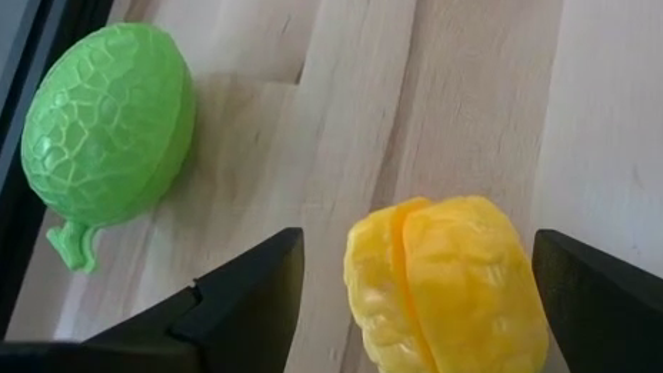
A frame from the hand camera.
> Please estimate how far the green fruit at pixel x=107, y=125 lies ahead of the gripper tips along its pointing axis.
About 3.6 cm
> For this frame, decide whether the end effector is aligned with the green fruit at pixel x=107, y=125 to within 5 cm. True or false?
False
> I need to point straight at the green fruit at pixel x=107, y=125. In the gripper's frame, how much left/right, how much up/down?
9.1 cm to the left / 2.0 cm up
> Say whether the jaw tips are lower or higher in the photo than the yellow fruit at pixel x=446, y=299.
Higher
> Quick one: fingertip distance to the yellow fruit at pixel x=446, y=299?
About 1.3 cm
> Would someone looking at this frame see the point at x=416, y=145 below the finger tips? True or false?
False
